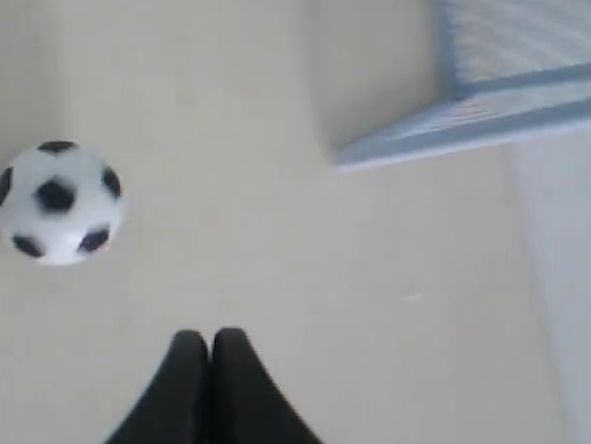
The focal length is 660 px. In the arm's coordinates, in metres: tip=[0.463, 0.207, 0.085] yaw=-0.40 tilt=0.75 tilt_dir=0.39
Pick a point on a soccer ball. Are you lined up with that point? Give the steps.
Soccer ball: at (58, 197)
Where the gripper would land if lowered straight down: (41, 347)
Offset right in the image ≈ 0.000 m
Offset up in the image ≈ 0.042 m
Image right, in the arm's axes = (cos(yaw), sin(yaw)) = (cos(-0.40), sin(-0.40)) = (0.921, -0.389)
Image up, in the arm's axes = (-sin(yaw), cos(yaw)) = (0.389, 0.921)
Move = offset right * image right + offset up * image up = 0.000 * (0.921, -0.389) + 0.042 * (0.389, 0.921) = (0.016, 0.039) m
New position = tip + move = (0.463, 0.207) + (0.016, 0.039) = (0.479, 0.246) m
Distance to move = sqrt(0.016^2 + 0.039^2) = 0.042 m
Lined up (within 0.02 m)? 0.042 >= 0.02, so no
